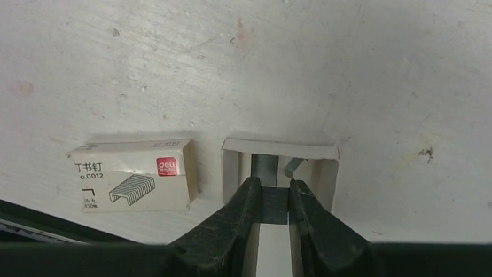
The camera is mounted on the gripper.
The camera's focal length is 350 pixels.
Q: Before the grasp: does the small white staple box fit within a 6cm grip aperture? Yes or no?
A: yes
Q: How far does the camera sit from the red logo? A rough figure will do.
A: 15cm
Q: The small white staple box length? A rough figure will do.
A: 5cm
